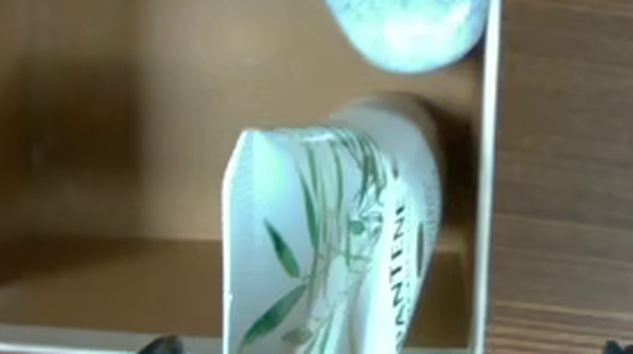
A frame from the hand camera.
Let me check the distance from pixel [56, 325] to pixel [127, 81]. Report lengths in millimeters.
Roughly 105 mm

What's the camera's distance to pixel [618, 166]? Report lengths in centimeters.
Roughly 28.2 cm

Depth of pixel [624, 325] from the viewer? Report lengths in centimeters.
Roughly 29.5 cm

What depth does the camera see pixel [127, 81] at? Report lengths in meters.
Roughly 0.309 m

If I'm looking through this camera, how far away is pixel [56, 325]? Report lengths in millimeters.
Roughly 246 mm

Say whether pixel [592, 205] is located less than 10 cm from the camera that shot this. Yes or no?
No

